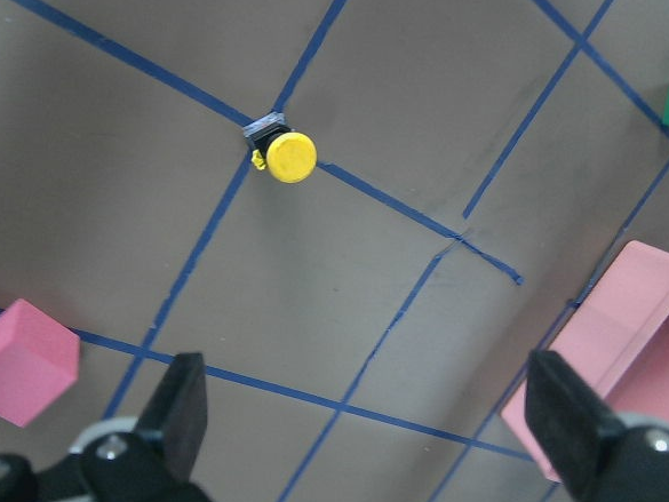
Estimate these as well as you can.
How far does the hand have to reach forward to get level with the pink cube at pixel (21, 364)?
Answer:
Approximately 22.1 centimetres.
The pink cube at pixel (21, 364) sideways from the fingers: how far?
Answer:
24.7 centimetres to the left.
